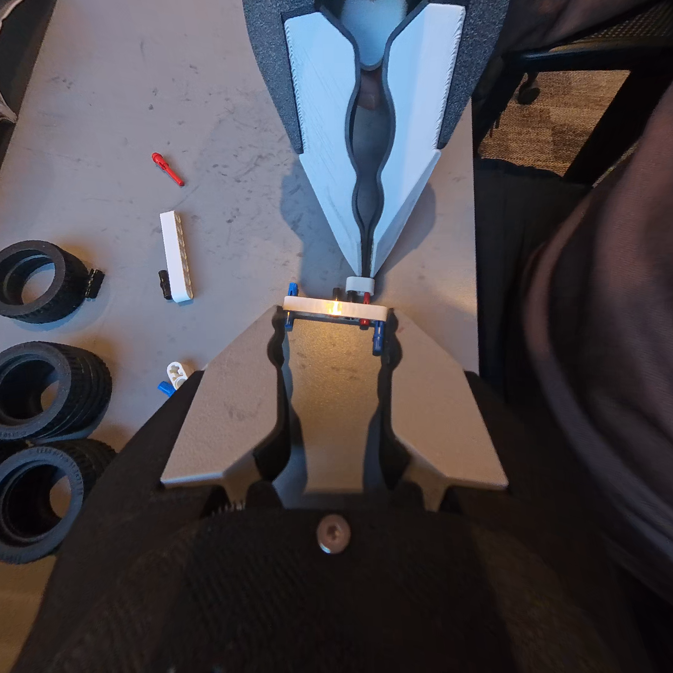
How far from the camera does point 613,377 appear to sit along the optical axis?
0.169 m

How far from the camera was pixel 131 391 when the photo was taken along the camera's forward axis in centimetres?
14.4

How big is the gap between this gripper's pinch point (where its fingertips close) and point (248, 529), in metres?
0.114

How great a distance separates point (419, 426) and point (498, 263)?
0.244 meters

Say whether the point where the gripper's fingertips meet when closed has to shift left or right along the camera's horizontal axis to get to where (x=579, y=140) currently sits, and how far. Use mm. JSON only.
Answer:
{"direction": "right", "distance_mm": 881}

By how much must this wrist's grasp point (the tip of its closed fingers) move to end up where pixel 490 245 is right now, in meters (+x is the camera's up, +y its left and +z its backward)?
(0.070, -0.143, -0.110)

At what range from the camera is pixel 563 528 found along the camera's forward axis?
0.054 metres

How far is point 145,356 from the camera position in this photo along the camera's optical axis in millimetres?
148

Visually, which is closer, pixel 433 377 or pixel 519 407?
pixel 433 377

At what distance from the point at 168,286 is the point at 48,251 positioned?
0.061 metres

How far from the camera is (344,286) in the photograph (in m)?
0.158

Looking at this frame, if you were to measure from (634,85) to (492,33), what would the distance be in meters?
0.313

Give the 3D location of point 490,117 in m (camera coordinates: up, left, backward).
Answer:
(0.594, -0.416, -0.765)

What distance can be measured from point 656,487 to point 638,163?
0.623 ft

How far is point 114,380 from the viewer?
14.5 centimetres

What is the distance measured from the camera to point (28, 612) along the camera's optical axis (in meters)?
0.121

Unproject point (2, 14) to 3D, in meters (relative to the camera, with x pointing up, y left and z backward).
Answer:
(0.200, 0.207, -0.175)

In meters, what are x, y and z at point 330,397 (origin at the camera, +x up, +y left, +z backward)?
(-0.031, 0.003, -0.144)

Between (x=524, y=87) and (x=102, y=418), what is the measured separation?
1.520 meters

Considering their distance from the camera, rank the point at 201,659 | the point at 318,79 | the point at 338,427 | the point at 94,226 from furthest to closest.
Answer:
the point at 94,226 > the point at 338,427 > the point at 318,79 > the point at 201,659

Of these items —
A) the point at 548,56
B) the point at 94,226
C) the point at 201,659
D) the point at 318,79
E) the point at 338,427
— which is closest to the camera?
the point at 201,659

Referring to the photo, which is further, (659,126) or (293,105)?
(659,126)

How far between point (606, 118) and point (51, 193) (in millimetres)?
504

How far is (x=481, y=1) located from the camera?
94 millimetres

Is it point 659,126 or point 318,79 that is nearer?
point 318,79

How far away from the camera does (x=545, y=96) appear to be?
1069 millimetres

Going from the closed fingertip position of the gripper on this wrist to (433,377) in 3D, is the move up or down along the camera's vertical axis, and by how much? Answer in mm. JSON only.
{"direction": "down", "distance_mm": 28}
